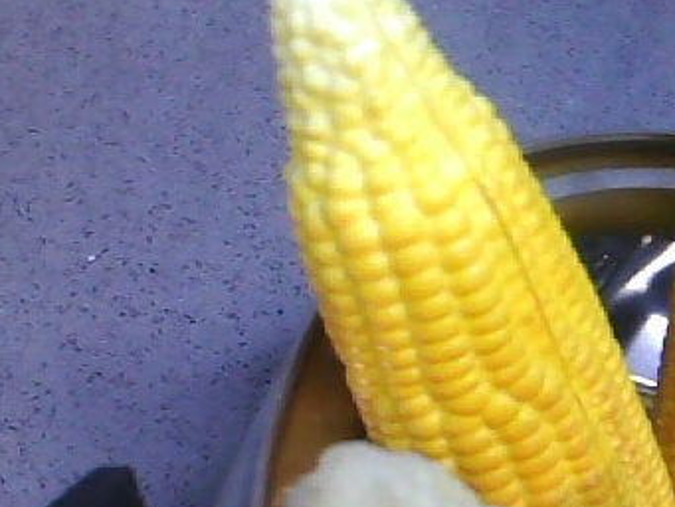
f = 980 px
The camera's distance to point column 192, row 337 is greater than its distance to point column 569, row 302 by 18.0 cm.
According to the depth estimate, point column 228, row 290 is 35.7 cm from the camera.
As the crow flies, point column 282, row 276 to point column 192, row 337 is 4.4 cm.
